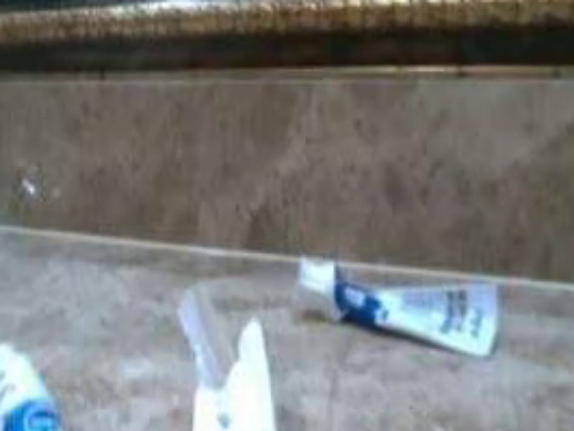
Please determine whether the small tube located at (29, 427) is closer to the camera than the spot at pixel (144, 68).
yes
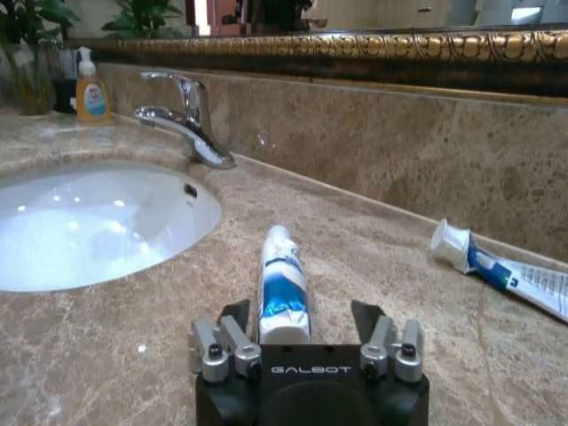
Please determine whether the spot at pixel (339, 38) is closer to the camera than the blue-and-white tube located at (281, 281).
no
